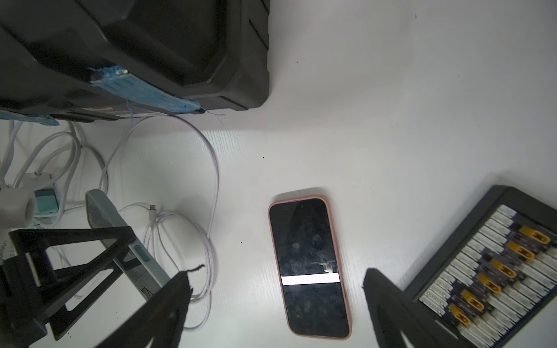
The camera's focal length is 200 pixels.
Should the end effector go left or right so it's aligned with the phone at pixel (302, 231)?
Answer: right
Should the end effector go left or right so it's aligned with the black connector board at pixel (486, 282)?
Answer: right
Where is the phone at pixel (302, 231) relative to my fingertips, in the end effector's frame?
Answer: 0.030 m right, 0.070 m down, 0.112 m forward
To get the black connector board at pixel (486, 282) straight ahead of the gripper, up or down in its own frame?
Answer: down
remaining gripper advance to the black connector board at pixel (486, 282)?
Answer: 0.047 m
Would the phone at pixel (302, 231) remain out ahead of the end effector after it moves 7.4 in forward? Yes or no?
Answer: no
